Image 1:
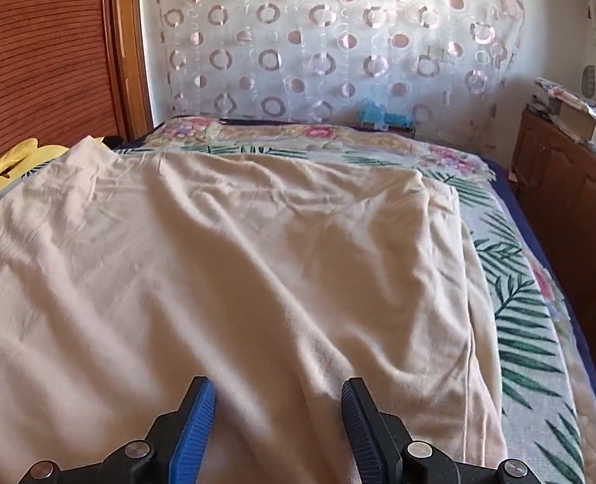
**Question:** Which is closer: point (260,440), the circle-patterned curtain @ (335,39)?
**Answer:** point (260,440)

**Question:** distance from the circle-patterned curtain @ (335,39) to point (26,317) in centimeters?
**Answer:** About 201.2 centimetres, straight-line.

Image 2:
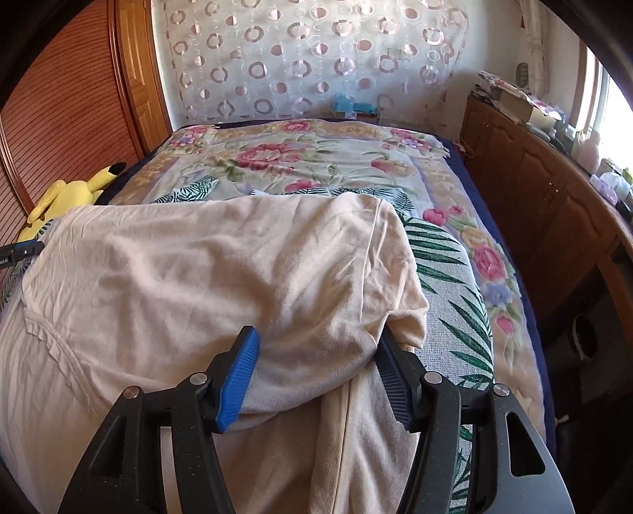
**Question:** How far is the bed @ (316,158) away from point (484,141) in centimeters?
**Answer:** I'd say 117.7 centimetres.

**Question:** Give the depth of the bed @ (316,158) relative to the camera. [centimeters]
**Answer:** 89.9 centimetres from the camera.

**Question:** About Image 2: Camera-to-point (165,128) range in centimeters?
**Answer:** Around 152.9 centimetres.

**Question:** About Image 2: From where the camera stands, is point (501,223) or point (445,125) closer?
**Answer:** Point (501,223), by the look of it.

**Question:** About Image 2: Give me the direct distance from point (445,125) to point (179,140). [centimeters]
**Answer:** I get 180.8 centimetres.

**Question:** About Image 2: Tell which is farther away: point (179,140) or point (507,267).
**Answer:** Point (179,140) is further.

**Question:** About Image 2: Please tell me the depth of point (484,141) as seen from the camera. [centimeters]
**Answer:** Depth: 113.9 centimetres.

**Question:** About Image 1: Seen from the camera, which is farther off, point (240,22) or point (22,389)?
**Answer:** Point (240,22), I'd say.

